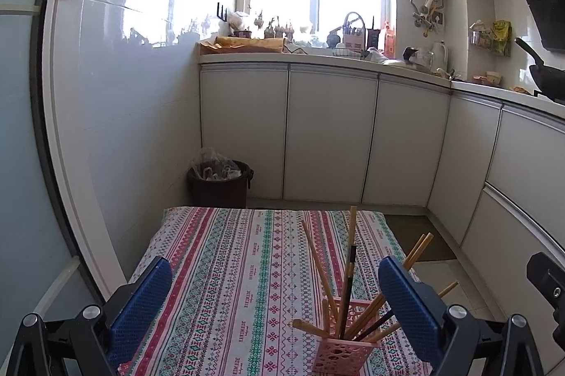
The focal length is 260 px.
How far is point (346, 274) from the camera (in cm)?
29.5
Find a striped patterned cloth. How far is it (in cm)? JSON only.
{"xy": [220, 373], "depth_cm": 28.6}
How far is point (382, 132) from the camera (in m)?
1.089
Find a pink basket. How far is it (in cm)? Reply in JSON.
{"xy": [339, 357], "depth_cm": 26.7}
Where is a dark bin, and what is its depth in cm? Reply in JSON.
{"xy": [227, 193], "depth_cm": 98.0}
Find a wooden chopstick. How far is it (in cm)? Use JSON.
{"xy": [328, 292], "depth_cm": 31.3}
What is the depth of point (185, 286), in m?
0.437
